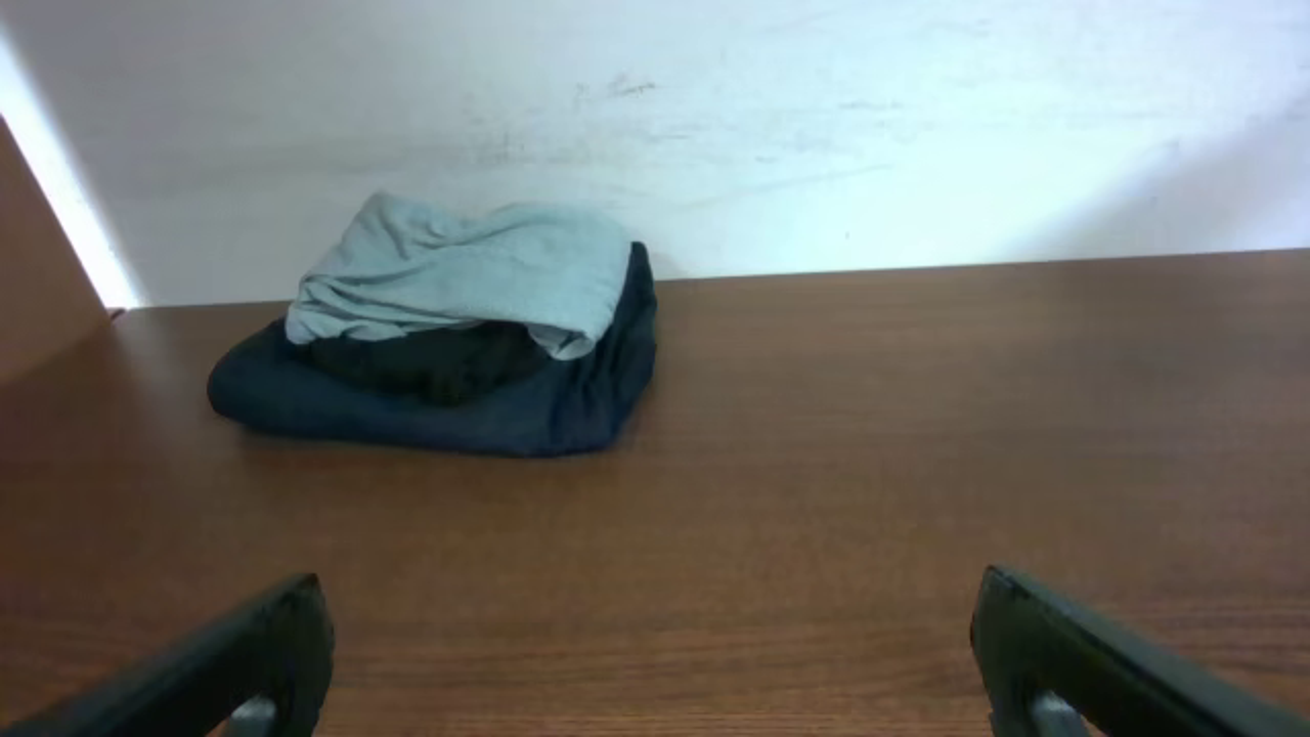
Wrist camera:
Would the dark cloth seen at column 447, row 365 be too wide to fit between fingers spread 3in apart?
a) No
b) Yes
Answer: a)
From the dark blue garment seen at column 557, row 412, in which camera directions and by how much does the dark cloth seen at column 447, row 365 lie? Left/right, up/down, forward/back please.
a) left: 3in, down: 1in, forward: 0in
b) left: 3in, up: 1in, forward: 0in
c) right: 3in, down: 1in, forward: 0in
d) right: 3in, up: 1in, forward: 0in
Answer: b)
